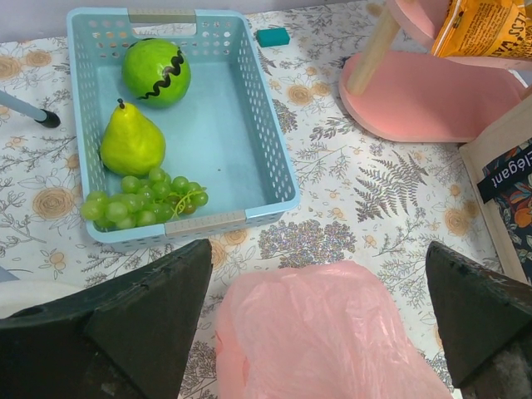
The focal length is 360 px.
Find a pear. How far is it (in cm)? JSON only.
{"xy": [131, 151], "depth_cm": 38.6}
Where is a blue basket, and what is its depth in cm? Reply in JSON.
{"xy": [219, 126], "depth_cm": 49.7}
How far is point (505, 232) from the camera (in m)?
0.535
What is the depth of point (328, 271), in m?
0.318
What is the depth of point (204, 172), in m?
0.464
